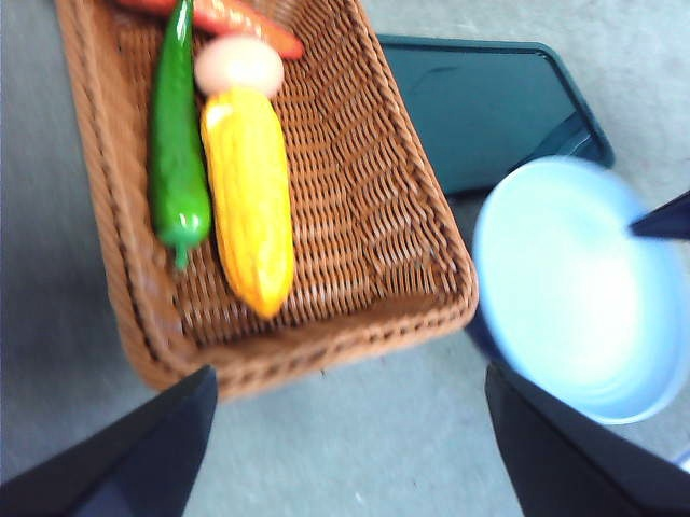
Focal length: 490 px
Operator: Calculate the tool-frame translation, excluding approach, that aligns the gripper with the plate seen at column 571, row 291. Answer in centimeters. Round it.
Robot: Right: 18 cm and down: 10 cm
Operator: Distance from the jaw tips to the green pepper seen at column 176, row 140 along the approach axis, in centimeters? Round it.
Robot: 18 cm
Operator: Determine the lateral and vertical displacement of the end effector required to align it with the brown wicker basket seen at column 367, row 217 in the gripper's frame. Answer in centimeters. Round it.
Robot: Right: 1 cm and down: 2 cm
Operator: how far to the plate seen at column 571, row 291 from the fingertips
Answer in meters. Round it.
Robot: 0.34 m
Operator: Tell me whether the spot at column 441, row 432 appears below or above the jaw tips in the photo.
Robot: Below
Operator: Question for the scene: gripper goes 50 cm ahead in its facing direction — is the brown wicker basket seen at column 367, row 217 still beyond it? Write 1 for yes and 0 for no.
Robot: 0
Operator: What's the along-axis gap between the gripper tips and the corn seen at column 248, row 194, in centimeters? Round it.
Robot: 16 cm
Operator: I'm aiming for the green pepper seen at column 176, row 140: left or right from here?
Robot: Left
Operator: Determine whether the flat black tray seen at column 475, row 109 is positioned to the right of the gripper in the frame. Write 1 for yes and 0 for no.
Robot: 1
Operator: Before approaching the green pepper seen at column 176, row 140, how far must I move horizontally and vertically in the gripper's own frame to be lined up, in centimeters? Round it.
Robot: Left: 10 cm and up: 4 cm
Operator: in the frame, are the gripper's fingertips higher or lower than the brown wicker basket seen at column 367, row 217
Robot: Lower
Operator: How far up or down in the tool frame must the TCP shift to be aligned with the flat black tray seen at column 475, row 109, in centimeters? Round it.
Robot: Up: 4 cm
